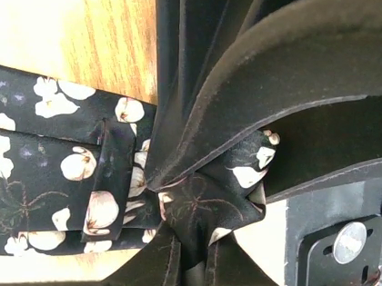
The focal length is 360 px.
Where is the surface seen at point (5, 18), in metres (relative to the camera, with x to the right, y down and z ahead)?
(-0.059, -0.039, 0.120)

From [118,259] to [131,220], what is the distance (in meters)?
0.025

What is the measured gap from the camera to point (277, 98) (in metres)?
0.056

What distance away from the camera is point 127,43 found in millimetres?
139

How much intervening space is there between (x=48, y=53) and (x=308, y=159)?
95 millimetres

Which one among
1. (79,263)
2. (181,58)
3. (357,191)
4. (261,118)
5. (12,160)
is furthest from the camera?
(357,191)

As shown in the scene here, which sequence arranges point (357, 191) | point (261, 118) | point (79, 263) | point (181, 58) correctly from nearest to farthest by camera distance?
point (261, 118)
point (181, 58)
point (79, 263)
point (357, 191)

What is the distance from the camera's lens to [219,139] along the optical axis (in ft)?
0.260

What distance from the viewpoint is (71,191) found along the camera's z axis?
0.131m

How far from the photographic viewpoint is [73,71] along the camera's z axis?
0.132 metres

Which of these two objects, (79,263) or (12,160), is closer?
(12,160)

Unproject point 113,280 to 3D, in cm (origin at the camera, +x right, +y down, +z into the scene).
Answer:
(-1.7, 3.1, 7.8)

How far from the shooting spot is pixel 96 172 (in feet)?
0.437

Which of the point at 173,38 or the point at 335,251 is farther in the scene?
the point at 335,251

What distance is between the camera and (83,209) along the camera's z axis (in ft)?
0.440

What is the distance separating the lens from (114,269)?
0.158 meters

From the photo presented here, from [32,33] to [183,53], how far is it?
6.1cm

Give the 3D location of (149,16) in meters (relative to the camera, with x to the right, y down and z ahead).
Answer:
(-0.015, -0.048, 0.140)

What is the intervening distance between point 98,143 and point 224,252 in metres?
0.067

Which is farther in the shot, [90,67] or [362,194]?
[362,194]

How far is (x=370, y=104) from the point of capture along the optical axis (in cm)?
9.9

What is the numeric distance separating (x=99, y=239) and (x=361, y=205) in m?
0.171

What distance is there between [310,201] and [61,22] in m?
0.157
